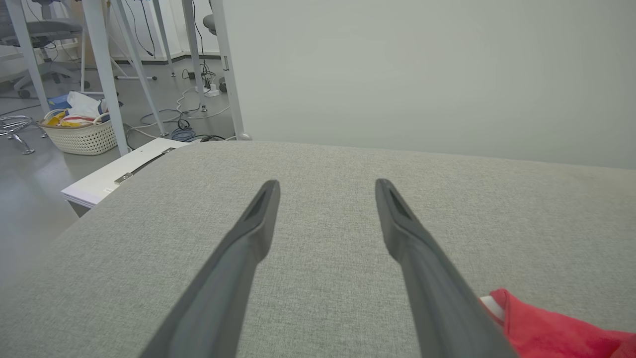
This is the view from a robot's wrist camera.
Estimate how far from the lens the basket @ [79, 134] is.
1.018 meters

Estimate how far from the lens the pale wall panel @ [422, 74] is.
0.542 meters

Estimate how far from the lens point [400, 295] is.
0.200 meters

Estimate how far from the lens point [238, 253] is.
0.070 meters

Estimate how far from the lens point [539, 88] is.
0.514 meters

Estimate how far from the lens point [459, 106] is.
0.568 meters

